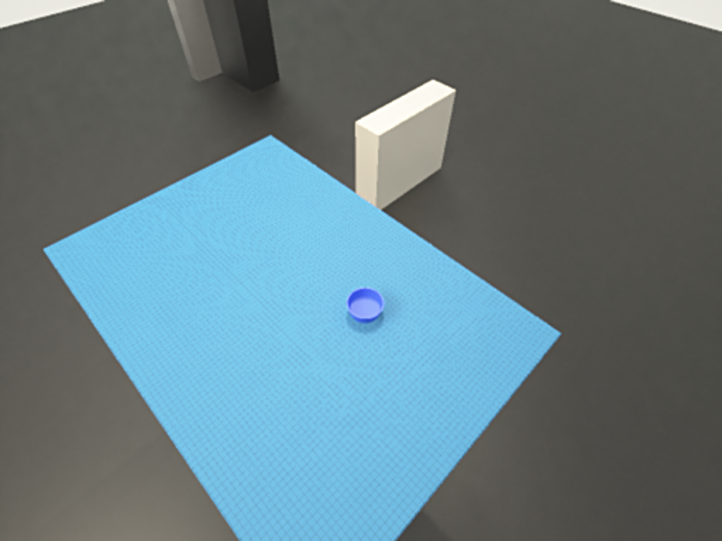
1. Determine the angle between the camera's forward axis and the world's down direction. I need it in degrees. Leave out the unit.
38
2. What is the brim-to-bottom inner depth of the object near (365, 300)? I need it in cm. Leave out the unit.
1.8
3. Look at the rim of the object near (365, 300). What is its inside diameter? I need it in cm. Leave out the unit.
5.9
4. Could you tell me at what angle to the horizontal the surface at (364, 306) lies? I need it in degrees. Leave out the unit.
0
